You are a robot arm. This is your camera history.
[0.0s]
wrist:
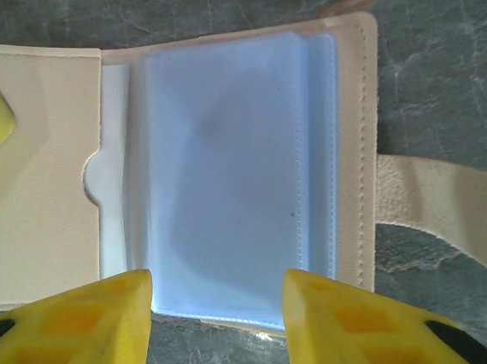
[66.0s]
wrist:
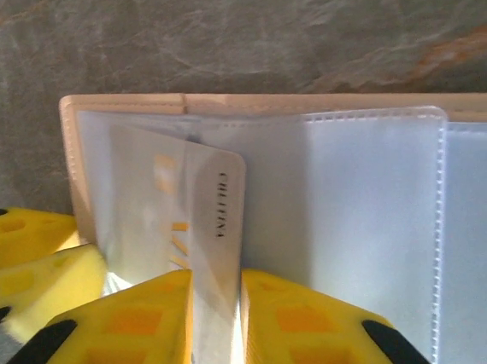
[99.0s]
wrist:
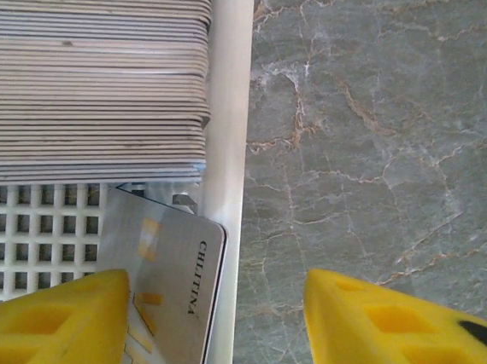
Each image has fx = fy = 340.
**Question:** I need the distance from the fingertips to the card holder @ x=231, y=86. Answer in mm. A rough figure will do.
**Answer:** The card holder @ x=231, y=86 is 55mm away.

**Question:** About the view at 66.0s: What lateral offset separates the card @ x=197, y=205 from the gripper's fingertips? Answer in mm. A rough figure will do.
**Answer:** 6mm to the left, approximately.

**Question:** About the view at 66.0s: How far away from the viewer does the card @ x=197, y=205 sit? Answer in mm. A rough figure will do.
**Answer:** 97mm from the camera.

